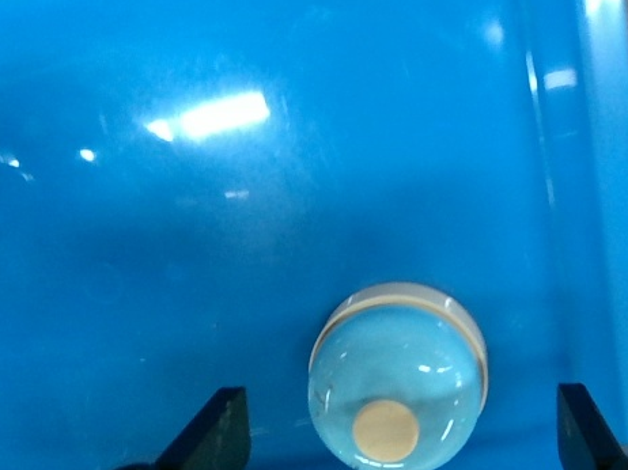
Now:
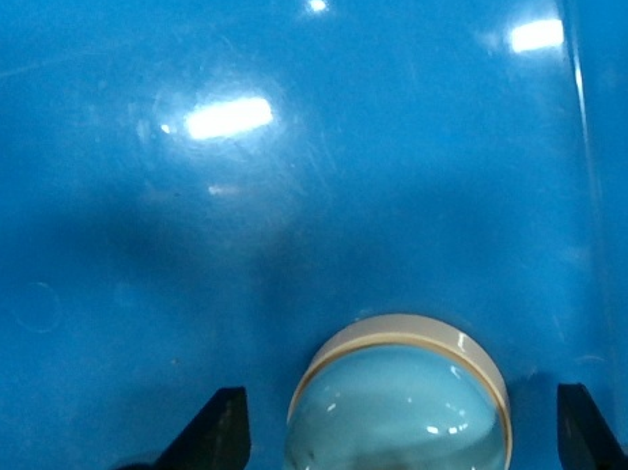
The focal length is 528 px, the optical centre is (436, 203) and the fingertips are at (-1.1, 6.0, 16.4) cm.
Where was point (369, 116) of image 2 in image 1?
[367, 117]
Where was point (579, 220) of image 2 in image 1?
[538, 202]
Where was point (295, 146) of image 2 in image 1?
[310, 148]
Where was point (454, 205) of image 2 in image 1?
[440, 192]
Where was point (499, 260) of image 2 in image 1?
[477, 236]
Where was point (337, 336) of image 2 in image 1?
[347, 301]
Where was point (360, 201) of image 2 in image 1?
[364, 192]
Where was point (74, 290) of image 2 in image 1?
[133, 268]
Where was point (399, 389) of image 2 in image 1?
[397, 339]
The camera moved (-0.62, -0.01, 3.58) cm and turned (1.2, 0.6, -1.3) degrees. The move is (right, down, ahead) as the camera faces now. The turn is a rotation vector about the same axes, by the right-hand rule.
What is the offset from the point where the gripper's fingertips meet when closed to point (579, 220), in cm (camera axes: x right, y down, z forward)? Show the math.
In image 1: (538, 202)
Lens distortion: small
With the camera's turn undone = (538, 202) rotated by (-1.2, -0.6, 1.3) degrees = (532, 215)
Disparity in x = 532 - 579 = -47 px
Pixels from centre = 532 - 436 = 96 px
Depth = (focal length · move right - pixels from centre · move ahead) / disparity = (528 · (-0.62) - 96 · 3.58) / (-47) = (-327.36 - 343.68) / (-47) = -671.04 / (-47) = 14.3 cm
Right of the camera = (x - centre x) · depth / focal length = (579 - 436) · 14.3 / 528 = 3.9 cm
Down from the camera = (y - centre y) · depth / focal length = (220 - 203) · 14.3 / 528 = 0.5 cm
From the fingertips = (right, down, depth) - fingertips = (3.9, 0.5, 14.3) - (-1.1, 6.0, 16.4) = (5.0, -5.5, -2.1) cm
Is that point where the fingertips would close? no
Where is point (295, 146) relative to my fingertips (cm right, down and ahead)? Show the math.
In image 1: (310, 148)
Lens distortion: small, but there's too little parallax to triangulate reliably
Depth by eye ≈ 15.0 cm
Right of the camera = (x - centre x) · depth / focal length = (295 - 436) · 15.0 / 528 = -4.0 cm
Down from the camera = (y - centre y) · depth / focal length = (146 - 203) · 15.0 / 528 = -1.6 cm
From the fingertips = (right, down, depth) - fingertips = (-4.0, -1.6, 15.0) - (-1.1, 6.0, 16.4) = (-2.9, -7.6, -1.4) cm
Is that point where the fingertips would close? no
